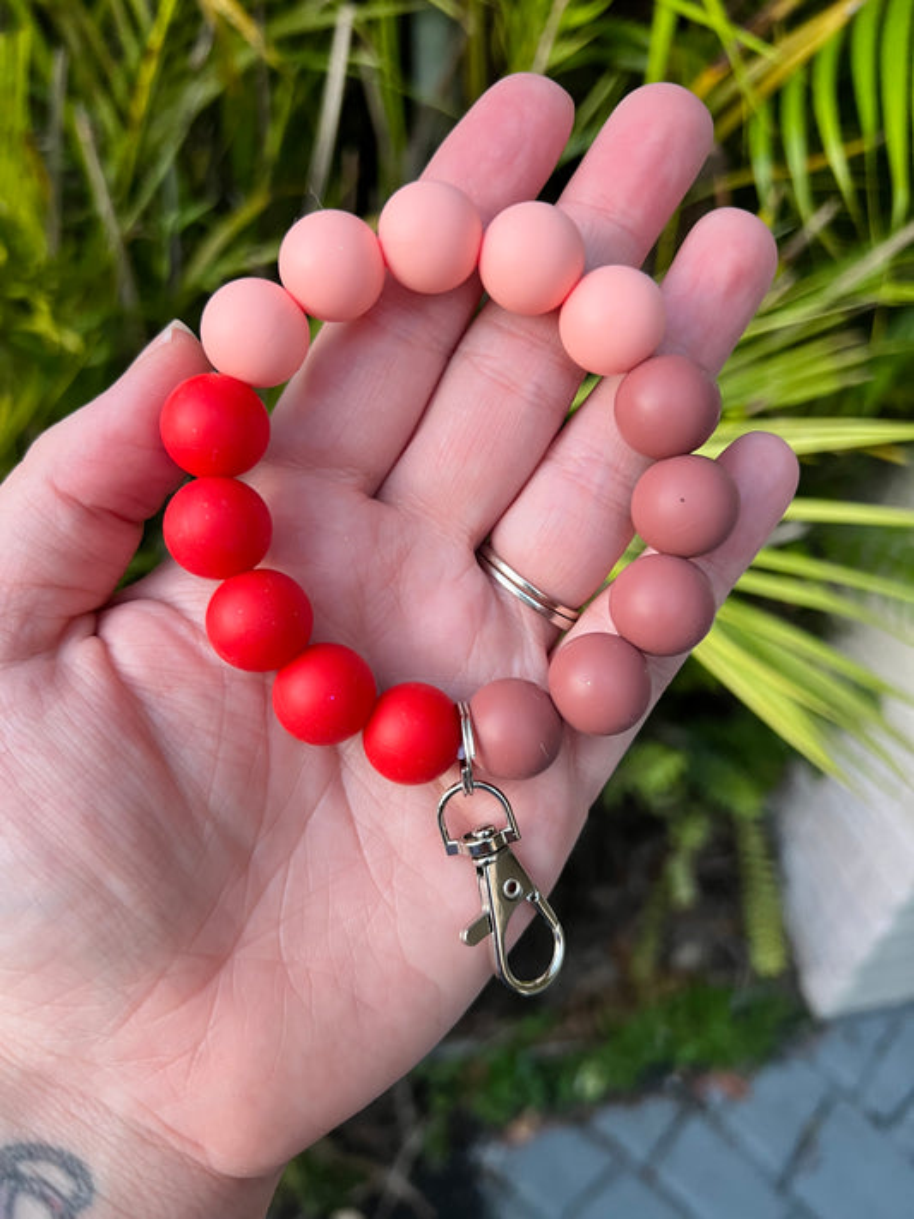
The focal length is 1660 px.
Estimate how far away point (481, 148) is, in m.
0.247
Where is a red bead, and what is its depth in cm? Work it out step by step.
Pixel: (215, 426)
Edge pixels: (162, 408), (266, 443)
Apparent span = sqrt((266 - 162)**2 + (443 - 408)**2) = 110 px
Real span ~ 1.5 cm
Distance from the camera = focal length * real span / apparent span = 1660 * 1.5 / 110 = 22.6 cm
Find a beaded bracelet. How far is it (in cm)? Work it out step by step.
Pixel: (285, 612)
Edge pixels: (395, 194), (539, 990)
Apparent span = sqrt((539 - 395)**2 + (990 - 194)**2) = 809 px
Real span ~ 11.4 cm
Distance from the camera = focal length * real span / apparent span = 1660 * 11.4 / 809 = 23.4 cm
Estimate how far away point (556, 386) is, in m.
0.252
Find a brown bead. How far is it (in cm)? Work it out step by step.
Pixel: (599, 683)
Edge pixels: (566, 643), (633, 726)
Apparent span = sqrt((633 - 566)**2 + (726 - 643)**2) = 107 px
Real span ~ 1.5 cm
Distance from the camera = focal length * real span / apparent span = 1660 * 1.5 / 107 = 23.3 cm
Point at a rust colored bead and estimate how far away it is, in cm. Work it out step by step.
Pixel: (515, 729)
Edge pixels: (501, 679), (529, 777)
Apparent span = sqrt((529 - 501)**2 + (777 - 679)**2) = 102 px
Real span ~ 1.4 cm
Distance from the camera = focal length * real span / apparent span = 1660 * 1.4 / 102 = 22.8 cm
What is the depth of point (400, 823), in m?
0.241
